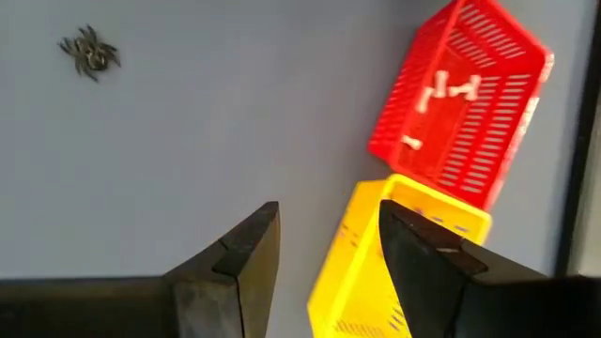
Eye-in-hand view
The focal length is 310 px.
<question>Estimate the camera's range to the point at (x=335, y=192).</question>
<answer>I'd say 26.9 centimeters.</answer>
<question>The point at (x=464, y=176) farther than the point at (x=238, y=207) by?</question>
<answer>4.1 centimeters.</answer>
<question>How long would a straight line from the point at (x=257, y=284) to the point at (x=479, y=188) be?</question>
<answer>About 25.7 centimeters apart.</answer>
